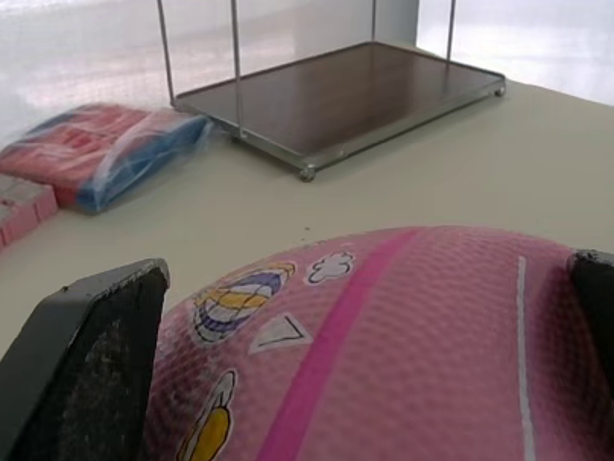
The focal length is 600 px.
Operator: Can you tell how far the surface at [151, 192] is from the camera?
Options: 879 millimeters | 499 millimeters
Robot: 499 millimeters
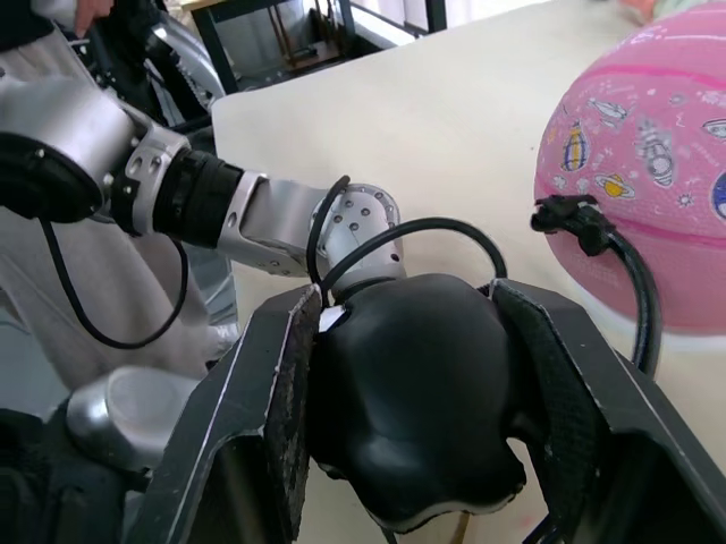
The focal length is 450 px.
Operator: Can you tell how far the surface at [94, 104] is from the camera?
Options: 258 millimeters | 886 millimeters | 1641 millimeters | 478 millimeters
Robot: 258 millimeters
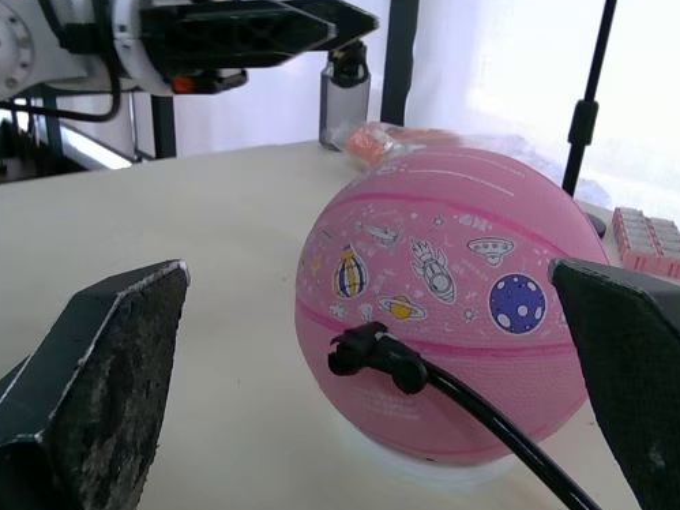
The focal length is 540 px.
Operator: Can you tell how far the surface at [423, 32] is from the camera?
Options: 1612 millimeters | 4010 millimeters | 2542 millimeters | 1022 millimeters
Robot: 1022 millimeters
